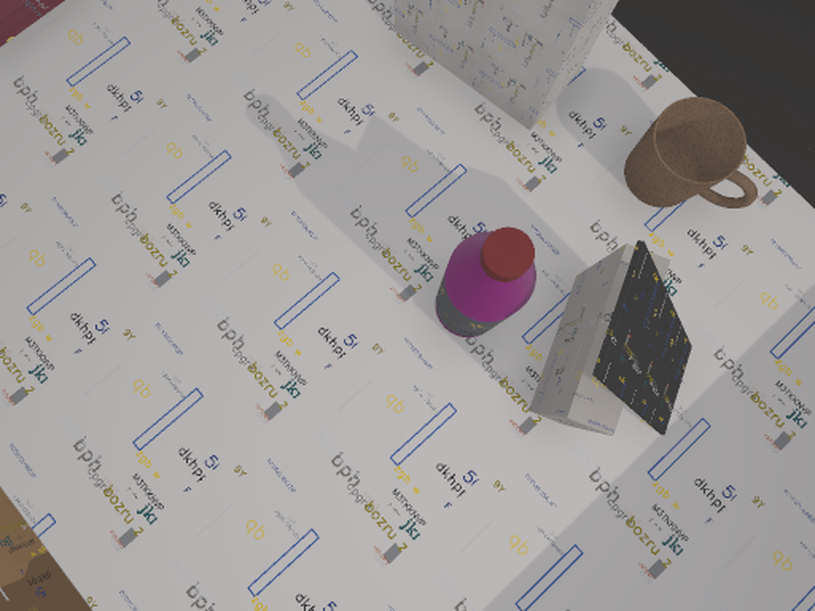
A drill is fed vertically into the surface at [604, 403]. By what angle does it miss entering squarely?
0°

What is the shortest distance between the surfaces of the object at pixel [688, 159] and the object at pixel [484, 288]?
16.2 cm

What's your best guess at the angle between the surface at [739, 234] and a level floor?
0°

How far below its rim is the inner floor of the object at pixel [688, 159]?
6.4 cm

